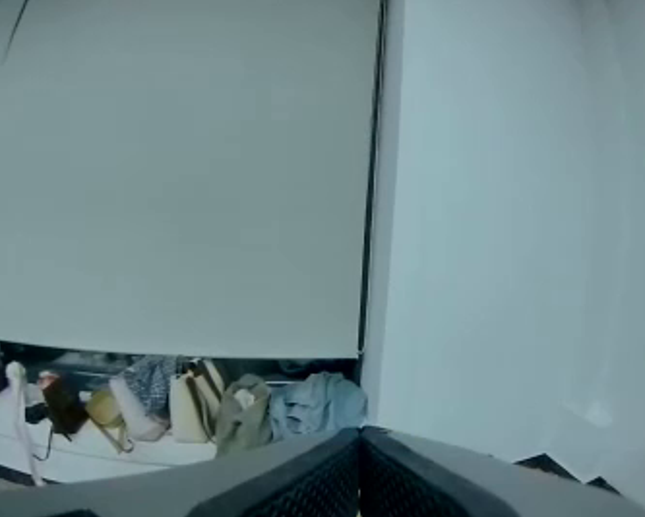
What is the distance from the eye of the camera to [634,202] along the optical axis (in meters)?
0.822

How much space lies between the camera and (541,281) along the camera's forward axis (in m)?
0.959

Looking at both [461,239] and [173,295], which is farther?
[173,295]

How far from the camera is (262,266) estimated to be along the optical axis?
3.473 feet

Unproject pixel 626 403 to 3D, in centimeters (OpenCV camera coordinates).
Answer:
(126.4, 60.7, 75.6)

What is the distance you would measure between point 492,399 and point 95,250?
163.7cm

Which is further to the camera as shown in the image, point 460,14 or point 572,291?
point 572,291

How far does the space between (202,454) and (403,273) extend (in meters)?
0.893

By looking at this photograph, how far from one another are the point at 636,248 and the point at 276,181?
4.877 ft

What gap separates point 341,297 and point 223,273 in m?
0.441

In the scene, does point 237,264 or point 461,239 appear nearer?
point 461,239

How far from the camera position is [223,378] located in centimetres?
107.2

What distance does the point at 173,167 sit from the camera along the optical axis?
1005 mm

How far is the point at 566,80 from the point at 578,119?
186 millimetres

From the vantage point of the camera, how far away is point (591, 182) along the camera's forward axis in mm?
971

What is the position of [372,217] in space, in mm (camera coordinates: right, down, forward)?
(185, -153, 1074)

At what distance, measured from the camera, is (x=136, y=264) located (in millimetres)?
1009

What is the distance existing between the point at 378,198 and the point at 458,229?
0.302 metres

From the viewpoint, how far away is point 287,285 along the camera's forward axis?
42.24 inches

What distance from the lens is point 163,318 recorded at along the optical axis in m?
1.029

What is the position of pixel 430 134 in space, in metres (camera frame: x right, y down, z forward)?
(0.344, -0.411, 0.881)
